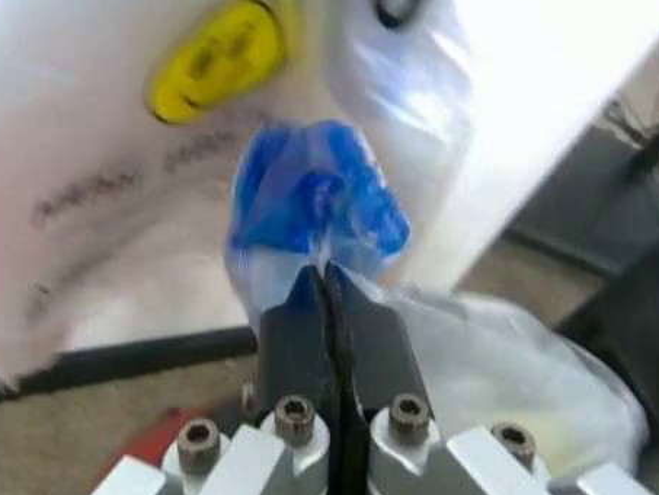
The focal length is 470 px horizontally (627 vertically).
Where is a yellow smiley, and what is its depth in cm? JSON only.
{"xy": [246, 40], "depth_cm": 28.1}
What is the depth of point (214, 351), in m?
0.591
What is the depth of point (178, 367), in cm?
58.3
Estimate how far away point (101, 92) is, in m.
0.218
